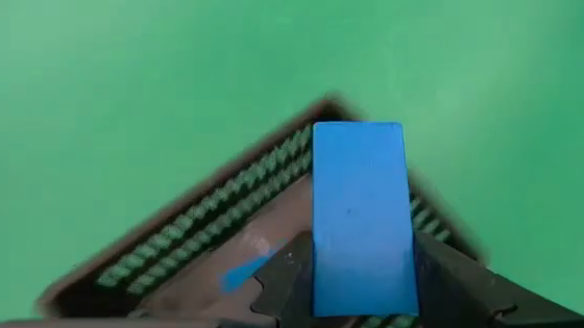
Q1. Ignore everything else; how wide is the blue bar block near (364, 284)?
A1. 3.0cm

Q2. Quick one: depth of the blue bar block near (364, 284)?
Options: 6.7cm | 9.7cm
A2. 9.7cm

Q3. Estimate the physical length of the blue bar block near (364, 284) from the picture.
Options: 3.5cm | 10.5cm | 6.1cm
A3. 6.1cm

